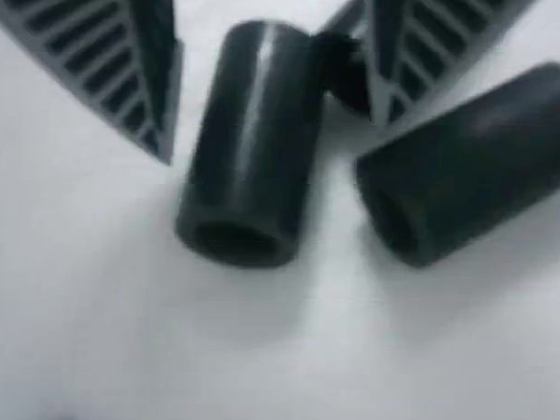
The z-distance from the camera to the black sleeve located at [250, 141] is 108 mm.
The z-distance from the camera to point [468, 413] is 170 mm.
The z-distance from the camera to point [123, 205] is 150 mm.
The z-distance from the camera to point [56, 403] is 155 mm.
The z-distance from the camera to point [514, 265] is 141 mm.
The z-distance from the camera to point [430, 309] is 153 mm.
